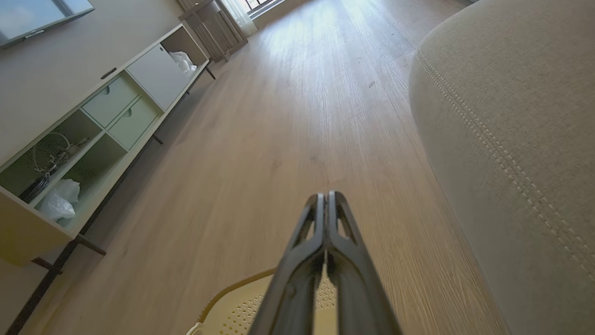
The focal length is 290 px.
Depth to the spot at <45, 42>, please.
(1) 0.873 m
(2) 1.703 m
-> 2
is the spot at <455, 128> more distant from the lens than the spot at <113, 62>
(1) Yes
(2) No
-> 2
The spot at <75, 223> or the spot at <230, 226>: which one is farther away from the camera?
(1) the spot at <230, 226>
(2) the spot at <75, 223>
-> 2
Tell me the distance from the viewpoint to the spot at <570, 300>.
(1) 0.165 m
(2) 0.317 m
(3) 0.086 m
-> 1
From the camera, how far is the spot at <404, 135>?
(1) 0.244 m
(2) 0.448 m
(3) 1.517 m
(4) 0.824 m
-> 4
